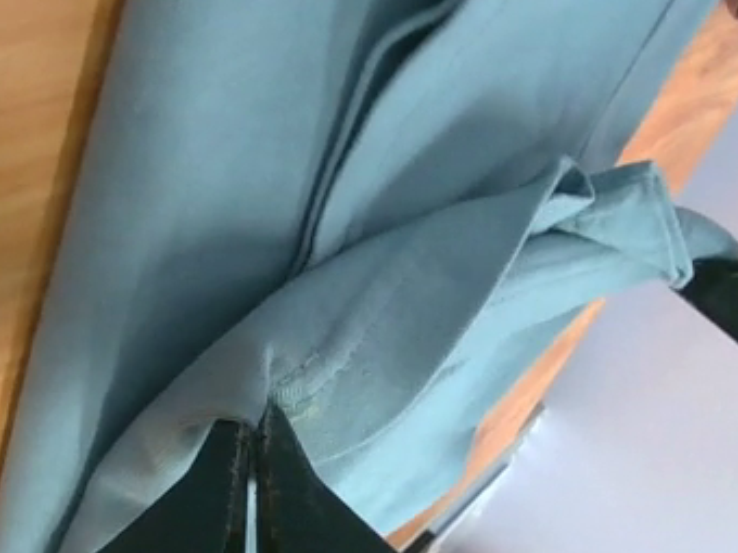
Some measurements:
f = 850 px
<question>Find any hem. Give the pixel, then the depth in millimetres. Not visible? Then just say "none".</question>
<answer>(339, 365), 171mm</answer>
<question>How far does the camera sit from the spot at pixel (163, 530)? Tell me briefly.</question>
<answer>Maybe 83mm.</answer>
